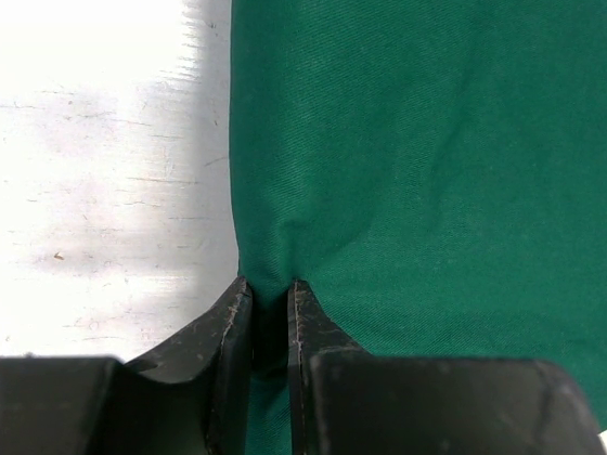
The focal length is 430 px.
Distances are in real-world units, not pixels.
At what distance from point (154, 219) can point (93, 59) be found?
0.216ft

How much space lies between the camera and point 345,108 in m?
0.146

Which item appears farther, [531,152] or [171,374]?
[531,152]

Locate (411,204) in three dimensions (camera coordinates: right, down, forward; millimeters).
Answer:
(44, -9, 176)

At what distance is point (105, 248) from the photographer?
0.178 meters

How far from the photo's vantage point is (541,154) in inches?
7.49

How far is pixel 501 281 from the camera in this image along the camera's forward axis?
20.3cm

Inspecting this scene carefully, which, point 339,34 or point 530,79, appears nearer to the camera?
point 339,34

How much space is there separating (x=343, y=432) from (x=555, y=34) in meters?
0.210

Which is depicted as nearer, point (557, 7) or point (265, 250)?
point (265, 250)

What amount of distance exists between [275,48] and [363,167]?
56 millimetres

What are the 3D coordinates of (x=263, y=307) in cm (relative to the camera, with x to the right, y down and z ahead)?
(-1.3, 2.7, 14.2)

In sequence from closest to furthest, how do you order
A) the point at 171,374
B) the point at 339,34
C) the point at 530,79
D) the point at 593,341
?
the point at 171,374 < the point at 339,34 < the point at 530,79 < the point at 593,341

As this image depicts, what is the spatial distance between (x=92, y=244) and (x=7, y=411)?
0.160 metres

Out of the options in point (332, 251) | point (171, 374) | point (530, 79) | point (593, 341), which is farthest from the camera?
point (593, 341)

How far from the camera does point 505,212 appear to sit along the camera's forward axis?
0.193 metres

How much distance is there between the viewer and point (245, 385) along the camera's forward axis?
0.110m

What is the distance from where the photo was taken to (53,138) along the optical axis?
16.0 centimetres

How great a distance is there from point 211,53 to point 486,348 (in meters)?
0.187

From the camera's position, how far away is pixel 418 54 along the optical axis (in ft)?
0.534

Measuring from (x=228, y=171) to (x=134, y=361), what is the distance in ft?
0.394

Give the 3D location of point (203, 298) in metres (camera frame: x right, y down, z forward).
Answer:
(-0.048, 0.034, 0.199)

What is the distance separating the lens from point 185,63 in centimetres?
16.9
